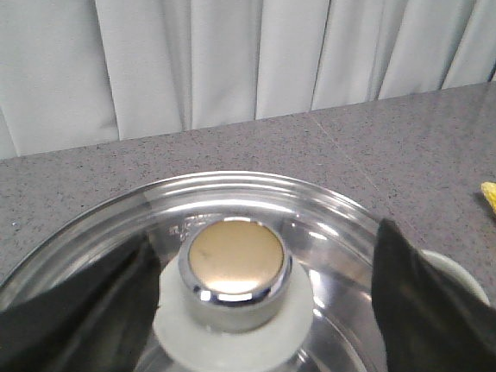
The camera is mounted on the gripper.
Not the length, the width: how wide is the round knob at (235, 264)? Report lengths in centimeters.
Best guess: 4.2 centimeters.
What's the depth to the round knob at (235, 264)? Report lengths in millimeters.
Roughly 164 millimeters from the viewpoint.
